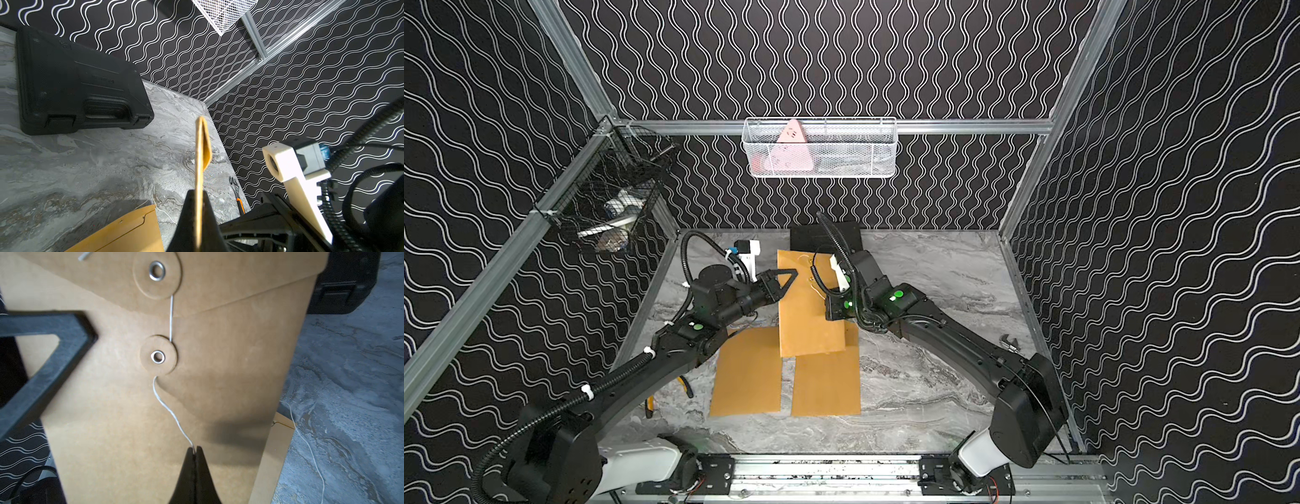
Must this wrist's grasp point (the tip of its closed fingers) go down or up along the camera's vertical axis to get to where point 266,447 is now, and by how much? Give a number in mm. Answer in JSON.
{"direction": "down", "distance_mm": 68}

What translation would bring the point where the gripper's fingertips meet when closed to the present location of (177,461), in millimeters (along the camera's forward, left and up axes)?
(21, 16, -15)

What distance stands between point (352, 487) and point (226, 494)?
205mm

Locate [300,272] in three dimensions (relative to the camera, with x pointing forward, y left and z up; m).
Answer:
(0.074, -0.055, 0.050)

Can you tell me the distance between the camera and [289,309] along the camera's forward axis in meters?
0.08

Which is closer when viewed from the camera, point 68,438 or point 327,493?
point 68,438

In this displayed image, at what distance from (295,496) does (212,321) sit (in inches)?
11.29

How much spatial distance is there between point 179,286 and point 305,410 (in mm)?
273

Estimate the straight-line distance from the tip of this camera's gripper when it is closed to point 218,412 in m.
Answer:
0.03

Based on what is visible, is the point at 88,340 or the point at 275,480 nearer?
the point at 88,340

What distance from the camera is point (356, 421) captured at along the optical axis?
0.687ft

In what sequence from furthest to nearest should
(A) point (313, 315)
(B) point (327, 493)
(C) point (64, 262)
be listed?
(A) point (313, 315), (B) point (327, 493), (C) point (64, 262)

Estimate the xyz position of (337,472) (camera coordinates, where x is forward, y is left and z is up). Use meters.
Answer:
(0.206, -0.206, -0.132)

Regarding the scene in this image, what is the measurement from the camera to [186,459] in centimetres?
8.0

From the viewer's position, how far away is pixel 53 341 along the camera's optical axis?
85 mm

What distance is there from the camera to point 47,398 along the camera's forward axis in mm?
90

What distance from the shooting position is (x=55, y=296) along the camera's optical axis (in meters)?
0.08

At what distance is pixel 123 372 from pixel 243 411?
0.283 feet

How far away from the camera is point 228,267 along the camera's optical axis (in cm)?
7.3

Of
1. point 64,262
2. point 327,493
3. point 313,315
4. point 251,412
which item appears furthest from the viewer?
point 313,315

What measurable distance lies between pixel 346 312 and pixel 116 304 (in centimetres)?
34.0

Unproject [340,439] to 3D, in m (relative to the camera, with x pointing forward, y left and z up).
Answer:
(0.212, -0.219, -0.089)

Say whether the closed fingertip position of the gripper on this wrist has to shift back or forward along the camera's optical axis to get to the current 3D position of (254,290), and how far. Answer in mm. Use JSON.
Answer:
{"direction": "back", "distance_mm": 19}

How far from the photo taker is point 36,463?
0.51 metres

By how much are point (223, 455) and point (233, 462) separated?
0.01m

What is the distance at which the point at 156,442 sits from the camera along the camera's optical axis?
110 millimetres
